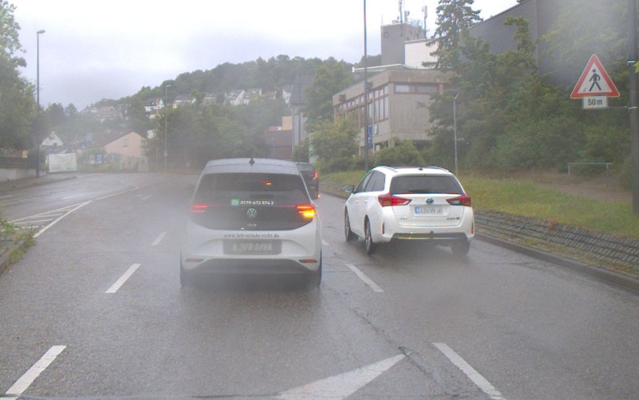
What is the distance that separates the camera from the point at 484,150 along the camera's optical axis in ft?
156

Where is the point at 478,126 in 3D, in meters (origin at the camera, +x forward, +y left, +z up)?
(48.77, -8.69, 3.84)

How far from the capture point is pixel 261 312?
30.5 feet

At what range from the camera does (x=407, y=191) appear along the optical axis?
13950 mm

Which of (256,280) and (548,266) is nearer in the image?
(256,280)

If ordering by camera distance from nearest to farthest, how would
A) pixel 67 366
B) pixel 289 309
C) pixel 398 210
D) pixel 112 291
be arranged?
pixel 67 366, pixel 289 309, pixel 112 291, pixel 398 210

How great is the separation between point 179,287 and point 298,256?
143 centimetres

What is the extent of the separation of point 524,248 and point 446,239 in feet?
8.35

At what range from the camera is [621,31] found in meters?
40.4

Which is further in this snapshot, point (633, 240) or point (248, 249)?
point (633, 240)

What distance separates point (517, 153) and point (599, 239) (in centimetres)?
2994

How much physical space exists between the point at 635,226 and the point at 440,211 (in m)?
2.96

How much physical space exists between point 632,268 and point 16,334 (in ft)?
26.9

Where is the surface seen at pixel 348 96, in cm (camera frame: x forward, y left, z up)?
(7445, -245, 829)

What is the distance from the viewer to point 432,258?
14.3 metres

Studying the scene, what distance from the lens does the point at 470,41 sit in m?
51.7

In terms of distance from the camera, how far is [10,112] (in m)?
50.8

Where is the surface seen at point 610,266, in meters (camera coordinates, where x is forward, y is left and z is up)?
(12.49, -4.04, -0.87)

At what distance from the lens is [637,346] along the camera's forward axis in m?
7.68

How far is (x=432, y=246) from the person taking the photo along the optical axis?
1461 cm

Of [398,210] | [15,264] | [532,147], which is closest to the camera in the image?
[15,264]

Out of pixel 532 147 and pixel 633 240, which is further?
pixel 532 147

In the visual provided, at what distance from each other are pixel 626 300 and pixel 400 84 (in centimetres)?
5484
